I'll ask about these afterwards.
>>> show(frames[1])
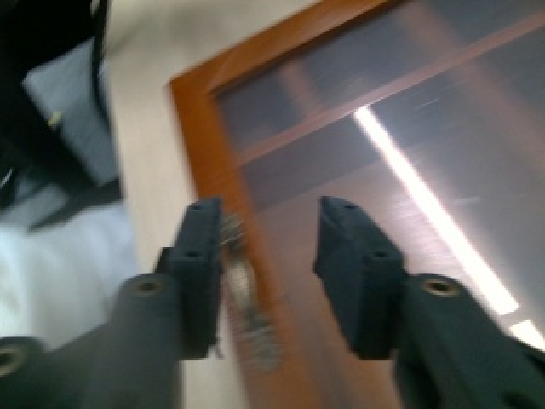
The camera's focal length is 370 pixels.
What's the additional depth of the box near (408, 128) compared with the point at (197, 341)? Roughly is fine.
About 14 cm
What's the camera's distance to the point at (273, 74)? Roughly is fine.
About 26 cm
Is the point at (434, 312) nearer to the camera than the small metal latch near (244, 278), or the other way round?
The point at (434, 312)
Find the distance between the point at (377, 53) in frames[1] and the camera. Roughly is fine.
About 25 cm
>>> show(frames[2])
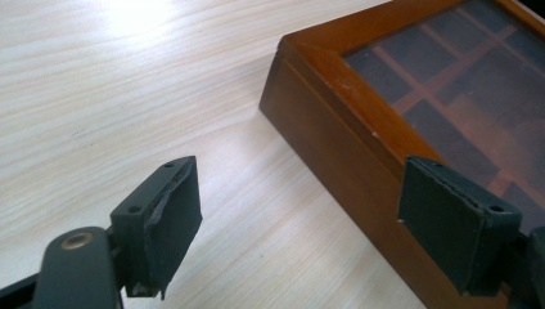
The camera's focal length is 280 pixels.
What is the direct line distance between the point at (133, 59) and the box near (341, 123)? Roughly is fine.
About 15 cm
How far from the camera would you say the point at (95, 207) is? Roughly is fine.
About 14 cm
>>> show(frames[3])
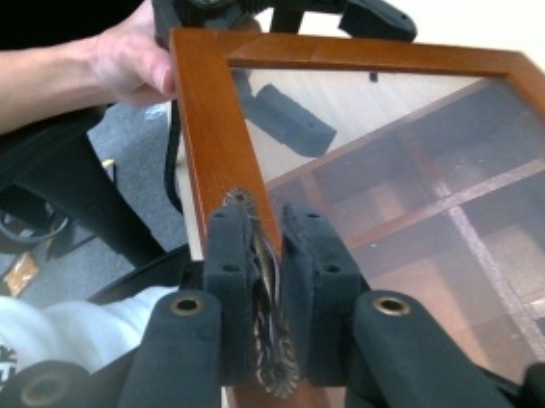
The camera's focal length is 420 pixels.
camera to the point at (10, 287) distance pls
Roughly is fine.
About 159 cm
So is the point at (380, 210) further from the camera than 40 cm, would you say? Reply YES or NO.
NO
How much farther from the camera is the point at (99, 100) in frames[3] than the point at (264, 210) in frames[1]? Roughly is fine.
12 cm
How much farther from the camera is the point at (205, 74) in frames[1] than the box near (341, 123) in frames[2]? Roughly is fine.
13 cm
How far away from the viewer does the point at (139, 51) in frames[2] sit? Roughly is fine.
About 20 cm
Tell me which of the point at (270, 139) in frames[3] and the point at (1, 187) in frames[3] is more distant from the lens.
The point at (1, 187) in frames[3]
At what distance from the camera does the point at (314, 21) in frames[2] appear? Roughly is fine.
About 27 cm
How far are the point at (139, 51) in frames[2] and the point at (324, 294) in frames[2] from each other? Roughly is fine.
About 20 cm
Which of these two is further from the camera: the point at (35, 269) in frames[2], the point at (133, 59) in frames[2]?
The point at (133, 59) in frames[2]
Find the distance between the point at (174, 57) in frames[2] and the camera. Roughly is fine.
About 20 cm
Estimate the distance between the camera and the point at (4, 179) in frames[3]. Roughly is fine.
About 40 cm
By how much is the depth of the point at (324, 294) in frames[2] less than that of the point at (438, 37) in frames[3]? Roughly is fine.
21 cm
